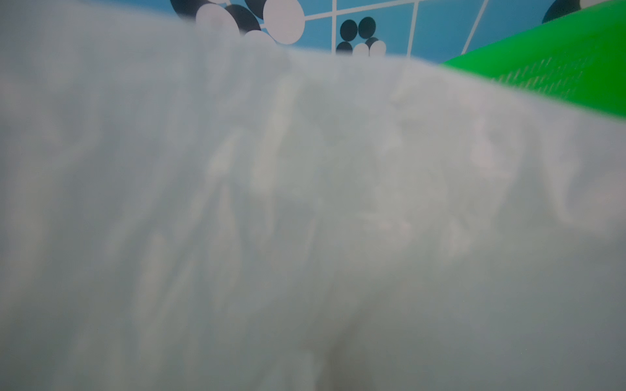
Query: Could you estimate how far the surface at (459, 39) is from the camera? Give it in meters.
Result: About 0.318 meters.
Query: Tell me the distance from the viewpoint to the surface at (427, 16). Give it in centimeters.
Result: Depth: 29.6 centimeters.
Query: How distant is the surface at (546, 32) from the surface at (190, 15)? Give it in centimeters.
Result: Around 37.2 centimeters, point to point.
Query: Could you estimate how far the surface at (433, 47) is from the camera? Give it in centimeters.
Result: About 32.4 centimeters.
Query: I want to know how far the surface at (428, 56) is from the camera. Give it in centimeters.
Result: 33.4 centimeters, roughly.
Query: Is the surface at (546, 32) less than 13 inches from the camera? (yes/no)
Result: yes
